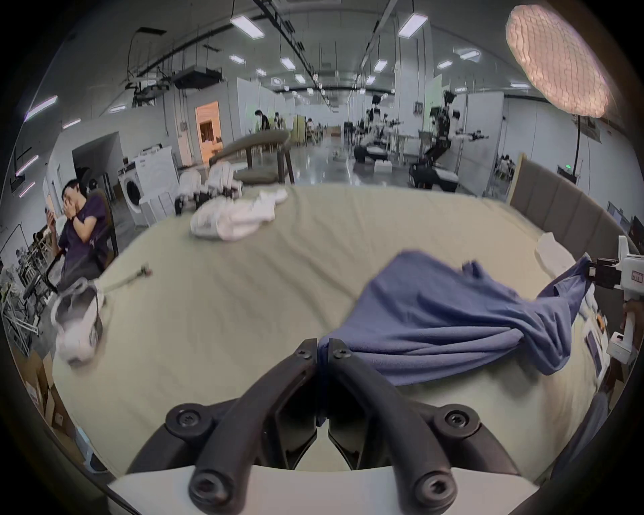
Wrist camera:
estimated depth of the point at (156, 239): 54.0 centimetres
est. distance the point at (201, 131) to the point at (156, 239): 750.6 centimetres
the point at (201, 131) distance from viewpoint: 504.3 centimetres
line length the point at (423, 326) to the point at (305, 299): 20.8 centimetres
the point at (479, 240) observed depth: 49.4 centimetres
